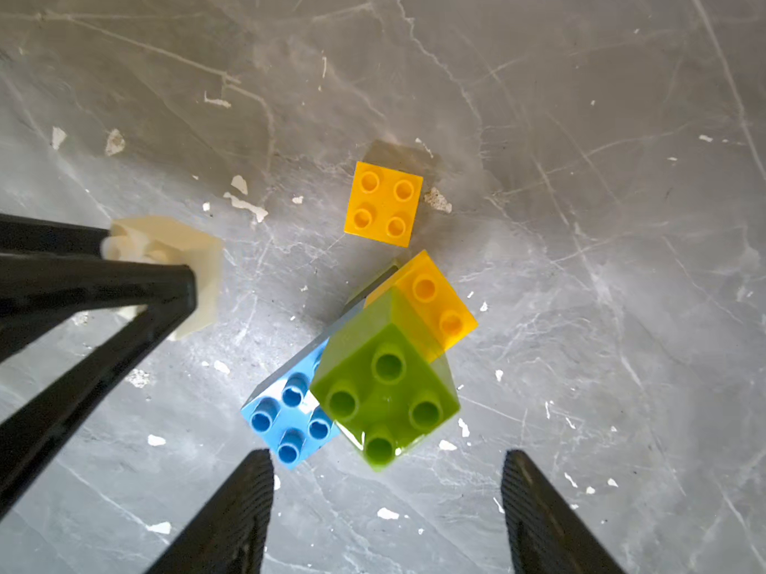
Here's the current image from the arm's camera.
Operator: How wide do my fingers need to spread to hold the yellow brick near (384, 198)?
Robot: About 1.2 in
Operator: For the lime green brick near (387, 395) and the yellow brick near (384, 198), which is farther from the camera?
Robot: The yellow brick
